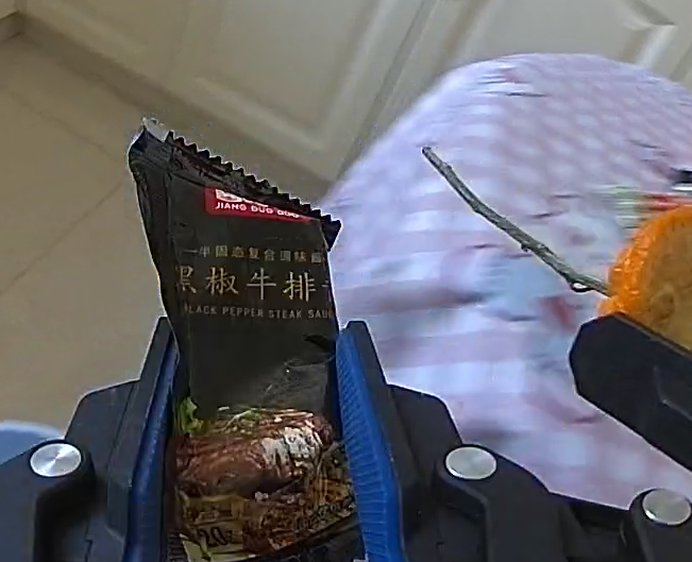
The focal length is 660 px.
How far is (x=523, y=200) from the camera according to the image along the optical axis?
0.969 ft

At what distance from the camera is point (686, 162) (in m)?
0.417

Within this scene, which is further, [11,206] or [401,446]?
[11,206]

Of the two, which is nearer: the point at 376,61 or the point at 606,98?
the point at 606,98

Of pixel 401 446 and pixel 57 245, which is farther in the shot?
pixel 57 245

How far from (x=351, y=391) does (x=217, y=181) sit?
5.2 centimetres

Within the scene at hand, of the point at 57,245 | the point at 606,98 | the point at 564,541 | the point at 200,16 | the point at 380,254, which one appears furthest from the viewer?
the point at 200,16

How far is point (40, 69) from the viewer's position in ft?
4.143

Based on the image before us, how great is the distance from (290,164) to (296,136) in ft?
0.212

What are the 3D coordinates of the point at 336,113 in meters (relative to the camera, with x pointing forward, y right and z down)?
(1.163, -0.015, -0.302)

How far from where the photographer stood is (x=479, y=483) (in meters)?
0.081

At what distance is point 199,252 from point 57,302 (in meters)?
0.937

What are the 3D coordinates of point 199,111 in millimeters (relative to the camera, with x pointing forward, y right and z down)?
(1262, -292, -339)

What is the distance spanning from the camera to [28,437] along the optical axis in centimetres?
57.1

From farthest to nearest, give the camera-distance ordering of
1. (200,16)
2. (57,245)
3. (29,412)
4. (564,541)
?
(200,16), (57,245), (29,412), (564,541)

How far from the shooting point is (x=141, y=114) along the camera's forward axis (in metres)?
1.305

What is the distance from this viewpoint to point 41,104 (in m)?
1.202

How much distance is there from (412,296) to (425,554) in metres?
0.197

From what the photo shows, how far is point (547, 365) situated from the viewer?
0.758 ft

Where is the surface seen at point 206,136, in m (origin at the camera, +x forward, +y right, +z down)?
(1.293, -0.282, -0.292)

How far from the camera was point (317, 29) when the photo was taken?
106.6 cm

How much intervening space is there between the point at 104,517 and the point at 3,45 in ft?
4.934

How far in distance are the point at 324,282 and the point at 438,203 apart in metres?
0.161
